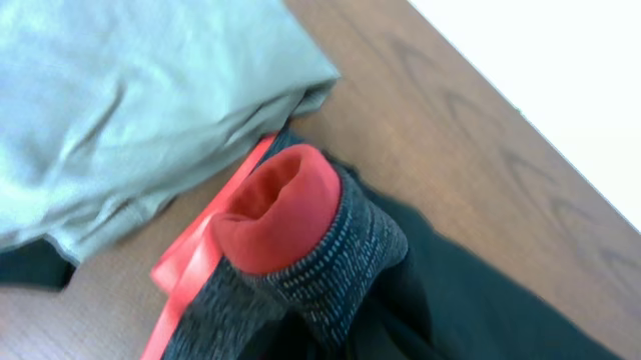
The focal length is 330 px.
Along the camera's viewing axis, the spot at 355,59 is 36 centimetres out.
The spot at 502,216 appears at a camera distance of 37 centimetres.
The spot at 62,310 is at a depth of 18 centimetres.
